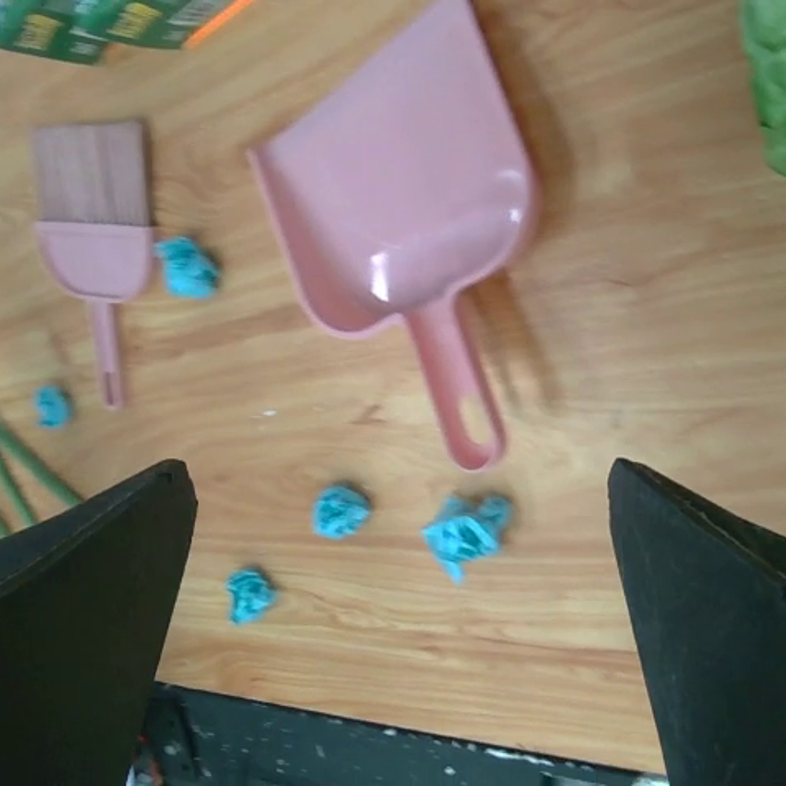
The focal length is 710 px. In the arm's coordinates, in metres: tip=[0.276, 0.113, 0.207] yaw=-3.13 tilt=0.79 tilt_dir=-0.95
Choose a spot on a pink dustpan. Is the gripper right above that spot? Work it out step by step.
Pink dustpan: pixel (395, 176)
Spot straight below the gripper: (615, 332)
Error right in the image: about -0.112 m
Error up in the image: about 0.070 m
Image right, in the arm's axes = (cos(yaw), sin(yaw)) = (cos(-3.13), sin(-3.13)) = (-1.000, -0.012)
Image up, in the arm's axes = (-sin(yaw), cos(yaw)) = (0.012, -1.000)
Move = error right * image right + error up * image up = -0.112 * (-1.000, -0.012) + 0.070 * (0.012, -1.000) = (0.113, -0.069) m
Goal = tip + move = (0.276, 0.113) + (0.113, -0.069) = (0.389, 0.044) m
Distance to move = sqrt(0.113^2 + (-0.069)^2) = 0.132 m
Lined up (within 0.02 m)? 0.132 >= 0.02, so no
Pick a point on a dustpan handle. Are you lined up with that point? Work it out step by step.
Dustpan handle: pixel (457, 385)
Spot straight below the gripper: (615, 332)
Error right in the image: about -0.062 m
Error up in the image: about -0.024 m
Image right, in the arm's axes = (cos(yaw), sin(yaw)) = (cos(-3.13), sin(-3.13)) = (-1.000, -0.012)
Image up, in the arm's axes = (-sin(yaw), cos(yaw)) = (0.012, -1.000)
Move = error right * image right + error up * image up = -0.062 * (-1.000, -0.012) + (-0.024) * (0.012, -1.000) = (0.062, 0.025) m
Goal = tip + move = (0.276, 0.113) + (0.062, 0.025) = (0.338, 0.138) m
Distance to move = sqrt(0.062^2 + 0.025^2) = 0.067 m
Lined up (within 0.02 m)? 0.067 >= 0.02, so no
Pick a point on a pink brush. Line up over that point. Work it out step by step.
Pink brush: pixel (92, 162)
Spot straight below the gripper: (615, 332)
Error right in the image: about -0.345 m
Error up in the image: about 0.088 m
Image right, in the arm's axes = (cos(yaw), sin(yaw)) = (cos(-3.13), sin(-3.13)) = (-1.000, -0.012)
Image up, in the arm's axes = (-sin(yaw), cos(yaw)) = (0.012, -1.000)
Move = error right * image right + error up * image up = -0.345 * (-1.000, -0.012) + 0.088 * (0.012, -1.000) = (0.346, -0.084) m
Goal = tip + move = (0.276, 0.113) + (0.346, -0.084) = (0.622, 0.029) m
Distance to move = sqrt(0.346^2 + (-0.084)^2) = 0.356 m
Lined up already (within 0.02 m)? 0.356 >= 0.02, so no
